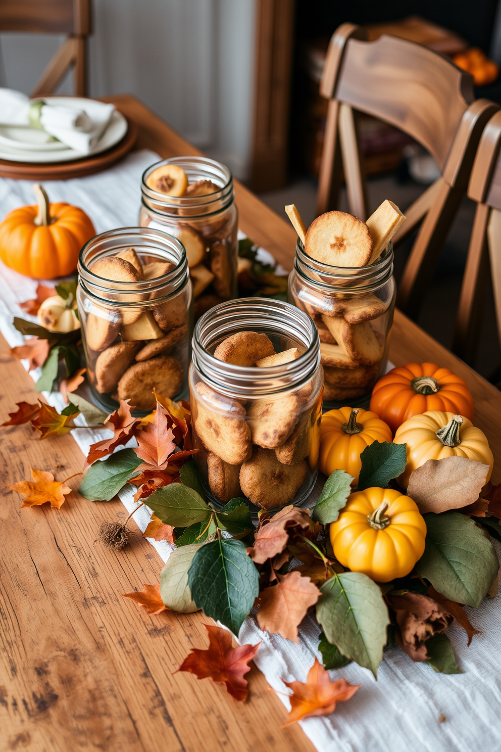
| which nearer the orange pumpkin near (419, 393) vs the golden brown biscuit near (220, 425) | golden brown biscuit |
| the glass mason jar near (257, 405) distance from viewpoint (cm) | 72.7 |
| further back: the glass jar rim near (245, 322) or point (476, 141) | point (476, 141) |
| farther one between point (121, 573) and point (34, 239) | point (34, 239) |
